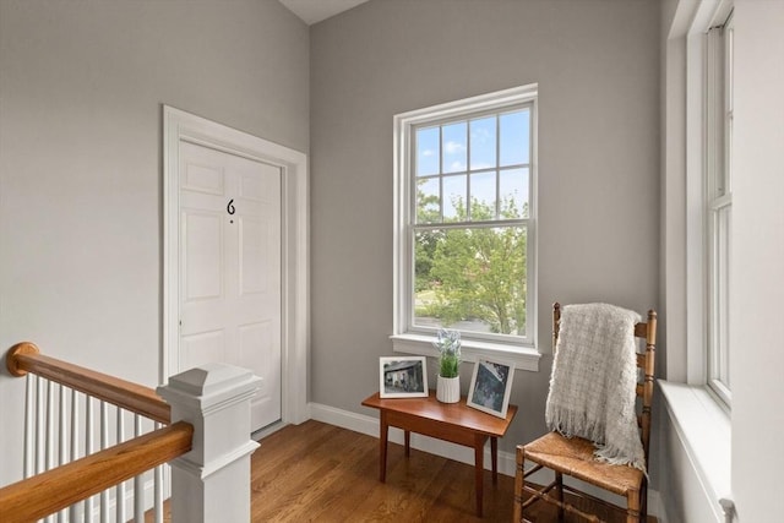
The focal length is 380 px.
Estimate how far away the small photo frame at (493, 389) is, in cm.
209.4
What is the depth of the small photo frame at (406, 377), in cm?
234.6
